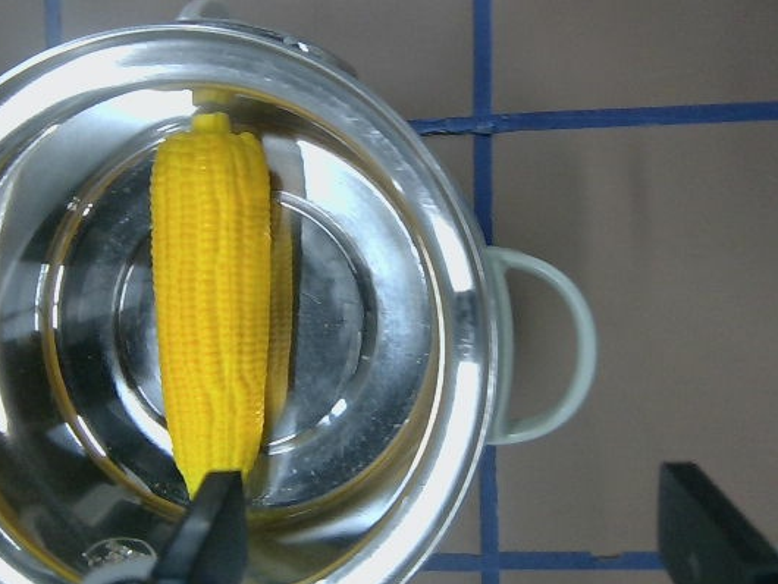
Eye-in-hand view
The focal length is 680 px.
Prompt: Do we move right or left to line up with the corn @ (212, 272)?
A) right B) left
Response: B)

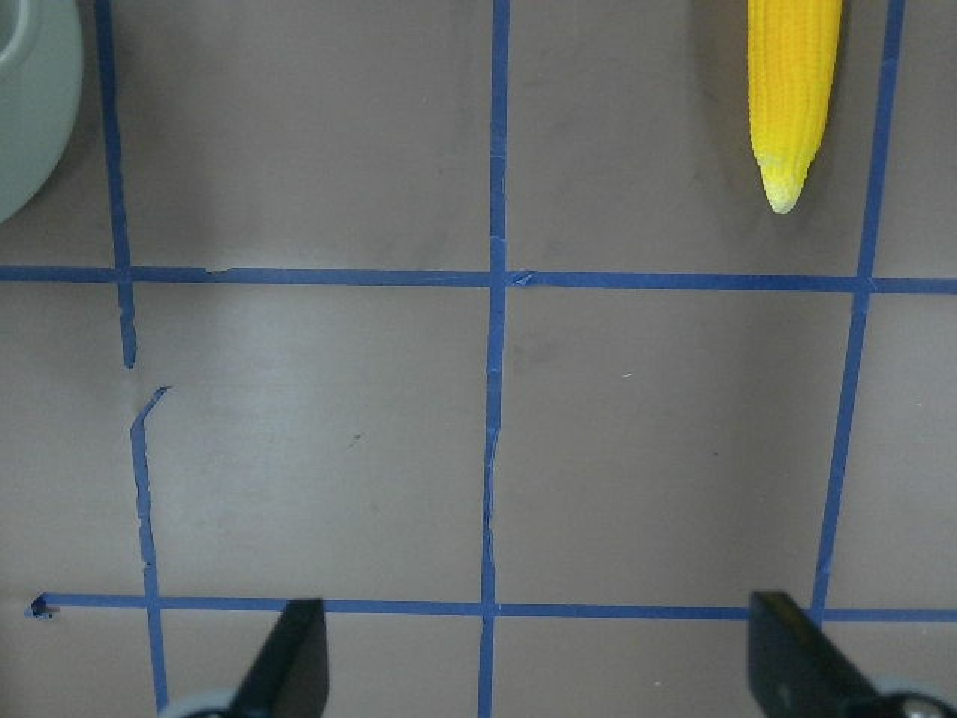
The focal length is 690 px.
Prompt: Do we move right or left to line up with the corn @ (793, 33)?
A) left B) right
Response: B)

